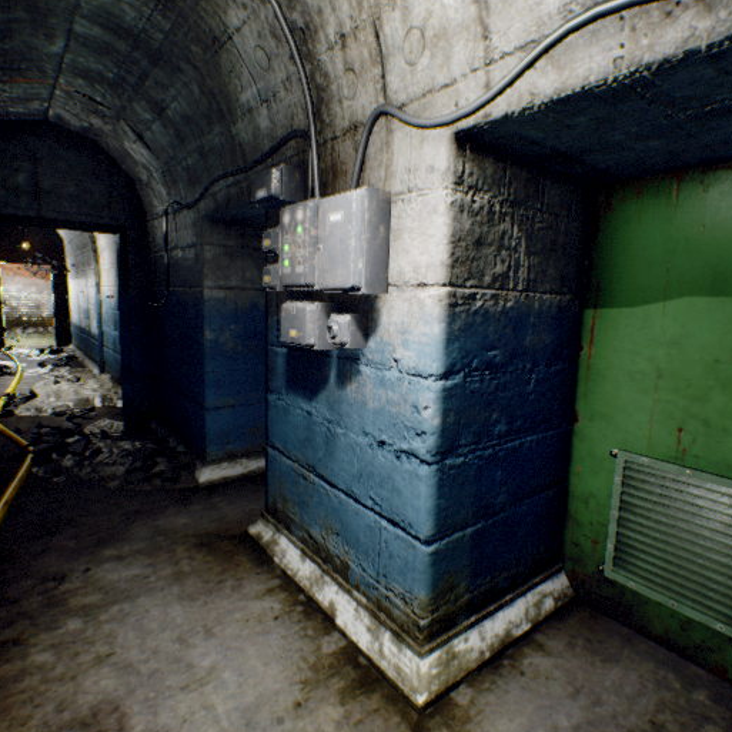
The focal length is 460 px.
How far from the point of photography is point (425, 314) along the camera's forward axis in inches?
67.0

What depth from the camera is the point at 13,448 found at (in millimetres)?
4414

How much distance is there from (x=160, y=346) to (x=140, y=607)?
304 centimetres

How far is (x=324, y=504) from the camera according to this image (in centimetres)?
237

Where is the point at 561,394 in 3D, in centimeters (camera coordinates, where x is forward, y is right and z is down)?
(227, 97, 14)

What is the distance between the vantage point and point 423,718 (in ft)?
5.68

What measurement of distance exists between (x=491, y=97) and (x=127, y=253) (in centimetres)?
435

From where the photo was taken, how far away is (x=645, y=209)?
2035 millimetres

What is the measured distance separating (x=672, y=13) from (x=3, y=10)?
10.4 ft

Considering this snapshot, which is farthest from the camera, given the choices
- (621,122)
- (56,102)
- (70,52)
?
(56,102)

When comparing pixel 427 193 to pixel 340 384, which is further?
pixel 340 384

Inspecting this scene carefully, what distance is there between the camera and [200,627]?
2155 millimetres

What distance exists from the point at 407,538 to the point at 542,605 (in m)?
0.95

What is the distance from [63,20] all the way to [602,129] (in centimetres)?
299

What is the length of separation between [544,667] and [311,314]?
184 cm

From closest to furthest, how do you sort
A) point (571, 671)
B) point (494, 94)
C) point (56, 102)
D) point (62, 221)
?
1. point (494, 94)
2. point (571, 671)
3. point (56, 102)
4. point (62, 221)

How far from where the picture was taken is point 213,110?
2.82 metres

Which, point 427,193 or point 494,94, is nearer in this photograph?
point 494,94

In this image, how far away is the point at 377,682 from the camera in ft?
6.18

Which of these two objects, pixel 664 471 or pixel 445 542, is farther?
pixel 664 471

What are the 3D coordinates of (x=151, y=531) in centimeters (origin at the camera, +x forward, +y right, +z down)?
(299, -140, 108)

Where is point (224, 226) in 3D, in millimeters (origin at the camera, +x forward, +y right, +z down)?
(3613, -1127, -1117)

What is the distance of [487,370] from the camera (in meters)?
1.88
